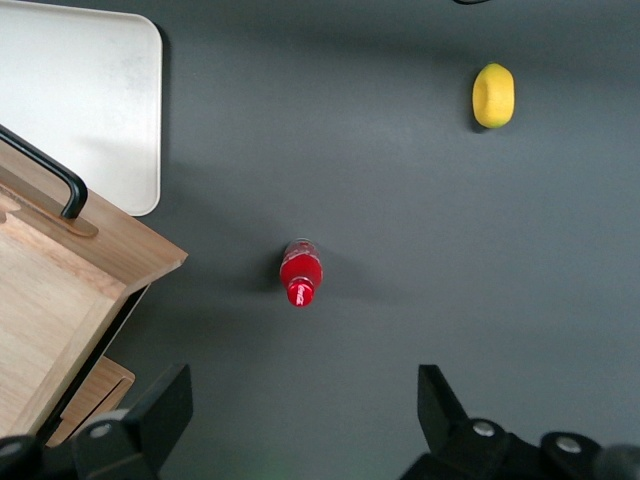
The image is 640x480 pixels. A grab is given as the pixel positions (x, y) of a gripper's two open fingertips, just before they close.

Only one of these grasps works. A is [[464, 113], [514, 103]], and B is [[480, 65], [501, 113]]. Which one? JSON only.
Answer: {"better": "A", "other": "finger_hits_object"}

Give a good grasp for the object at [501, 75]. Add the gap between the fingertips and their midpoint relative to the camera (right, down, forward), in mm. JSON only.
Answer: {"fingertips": [[464, 107], [514, 93]], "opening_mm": 74, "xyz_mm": [234, -199, 543]}

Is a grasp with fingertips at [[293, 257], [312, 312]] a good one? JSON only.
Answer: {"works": true}

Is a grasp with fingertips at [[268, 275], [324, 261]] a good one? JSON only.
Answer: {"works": false, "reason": "slips"}

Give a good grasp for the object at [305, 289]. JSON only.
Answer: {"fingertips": [[270, 286], [328, 274]]}

